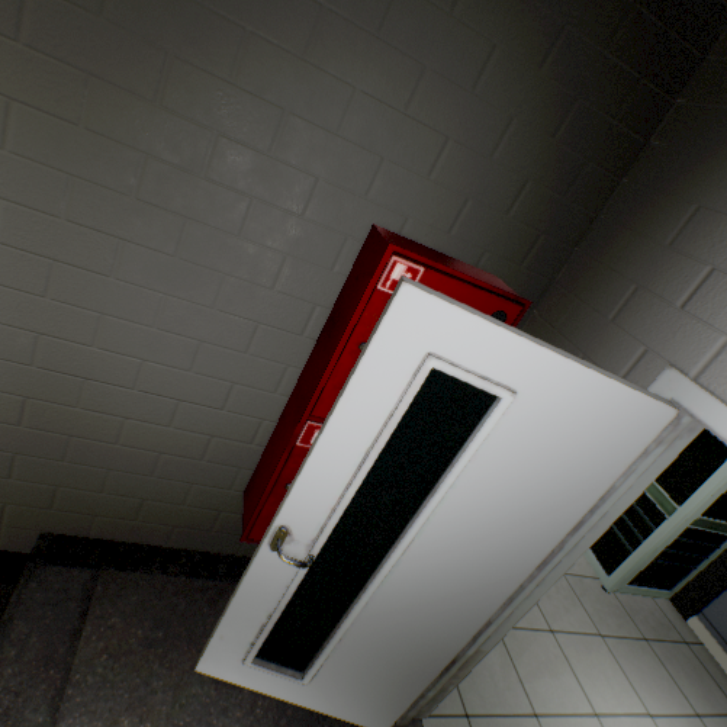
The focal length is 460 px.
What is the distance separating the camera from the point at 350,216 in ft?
5.98

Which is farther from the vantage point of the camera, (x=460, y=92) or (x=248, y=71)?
(x=460, y=92)

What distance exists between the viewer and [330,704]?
2.30 meters

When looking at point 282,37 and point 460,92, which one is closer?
point 282,37

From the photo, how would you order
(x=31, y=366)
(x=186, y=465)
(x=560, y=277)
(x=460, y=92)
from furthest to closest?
(x=186, y=465)
(x=560, y=277)
(x=31, y=366)
(x=460, y=92)

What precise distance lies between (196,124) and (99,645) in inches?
88.4

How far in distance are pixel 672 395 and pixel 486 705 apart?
2.21 metres

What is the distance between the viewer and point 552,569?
76.7 inches

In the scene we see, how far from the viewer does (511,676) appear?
302 centimetres

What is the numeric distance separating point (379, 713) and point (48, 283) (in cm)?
241

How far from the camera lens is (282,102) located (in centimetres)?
154

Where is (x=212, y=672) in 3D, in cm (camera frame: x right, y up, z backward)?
(-70, -142, -222)

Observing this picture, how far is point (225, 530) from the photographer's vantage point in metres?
2.67

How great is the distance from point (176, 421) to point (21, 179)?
116 centimetres

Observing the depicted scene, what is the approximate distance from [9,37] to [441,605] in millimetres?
2483

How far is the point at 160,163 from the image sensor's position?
1.57 m

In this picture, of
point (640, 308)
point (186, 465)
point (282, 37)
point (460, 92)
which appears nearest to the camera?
point (282, 37)

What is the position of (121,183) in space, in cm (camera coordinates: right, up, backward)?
(-86, 64, -158)

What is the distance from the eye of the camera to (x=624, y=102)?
180 centimetres

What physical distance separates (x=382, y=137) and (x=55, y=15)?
1.08 meters

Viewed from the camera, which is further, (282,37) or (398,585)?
(398,585)

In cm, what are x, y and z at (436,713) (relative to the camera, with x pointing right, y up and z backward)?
(38, -184, -261)

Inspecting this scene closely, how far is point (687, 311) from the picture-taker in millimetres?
1610
